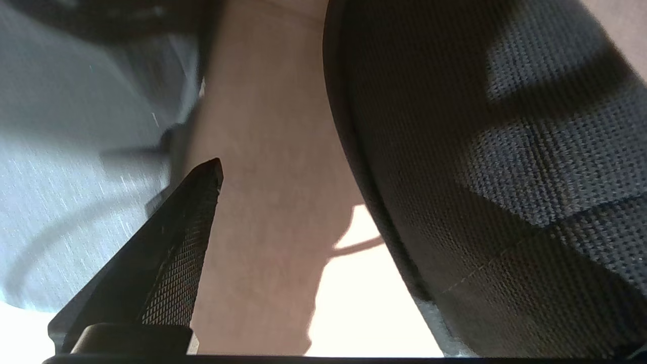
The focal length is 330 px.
Operator: By what amount is the spot at x=116, y=236 deeper than the spot at x=265, y=20?
Robot: about 0.023 metres
Operator: Estimate the real-world distance between the spot at x=20, y=223 and the spot at x=265, y=20.
Robot: about 0.130 metres
Operator: How far back from the lens is the spot at x=295, y=78?
Robot: about 0.132 metres
Operator: Pick the nearer of the spot at x=20, y=223 and the spot at x=376, y=296.
Robot: the spot at x=20, y=223
Operator: Can you tell how far the spot at x=43, y=247 is from the camera?
Robot: about 0.139 metres
